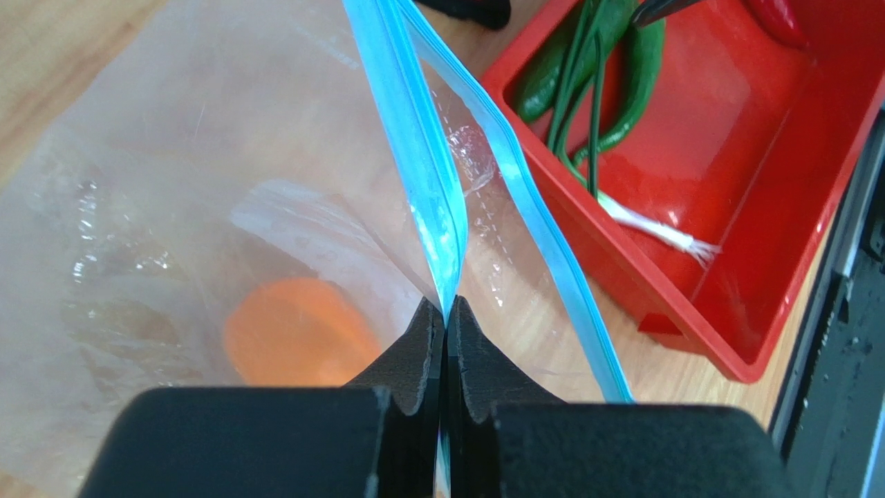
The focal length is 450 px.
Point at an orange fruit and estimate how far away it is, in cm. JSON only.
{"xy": [299, 336], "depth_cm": 27.9}
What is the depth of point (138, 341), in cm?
24.6
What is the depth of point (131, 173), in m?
0.251
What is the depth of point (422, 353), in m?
0.096
